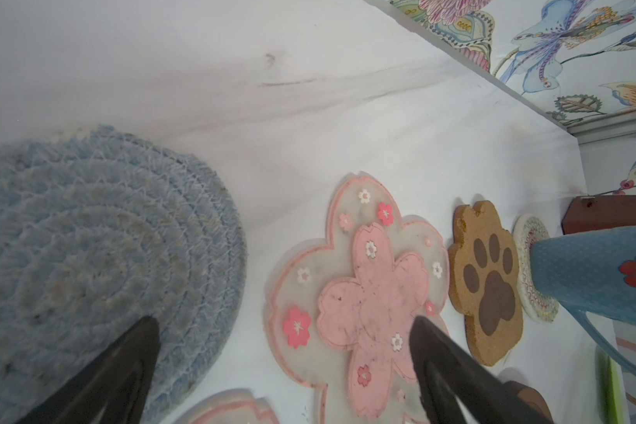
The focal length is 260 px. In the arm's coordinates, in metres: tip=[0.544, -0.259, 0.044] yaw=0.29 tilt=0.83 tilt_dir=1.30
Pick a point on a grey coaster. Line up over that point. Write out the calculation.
Grey coaster: pixel (68, 248)
Where the gripper would land: (247, 315)
Gap right in the image ≈ -0.069 m
Gap up in the image ≈ 0.029 m
Image right, in the arm's axes = (cos(yaw), sin(yaw)) = (cos(0.29), sin(0.29)) = (0.958, 0.286)
Image up, in the arm's axes = (-sin(yaw), cos(yaw)) = (-0.286, 0.958)
Move = gap right * image right + gap up * image up = -0.069 * (0.958, 0.286) + 0.029 * (-0.286, 0.958) = (-0.074, 0.008) m
Goal = tip + move = (0.544, -0.259) + (-0.074, 0.008) = (0.470, -0.251) m
Distance to move = sqrt((-0.074)^2 + 0.008^2) = 0.074 m
Lined up before moving (within 0.02 m)? 0.074 >= 0.02, so no
